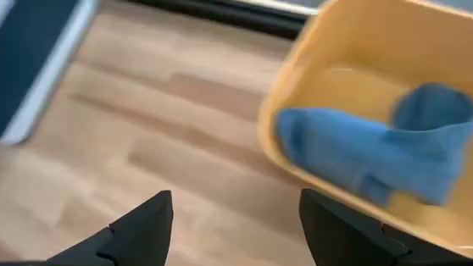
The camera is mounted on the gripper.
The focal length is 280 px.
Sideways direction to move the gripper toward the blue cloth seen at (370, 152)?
right
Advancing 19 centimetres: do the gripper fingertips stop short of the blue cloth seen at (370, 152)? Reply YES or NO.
NO
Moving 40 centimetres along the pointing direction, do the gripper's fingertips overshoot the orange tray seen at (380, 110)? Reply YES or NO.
YES
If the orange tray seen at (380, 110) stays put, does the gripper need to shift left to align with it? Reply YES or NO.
NO
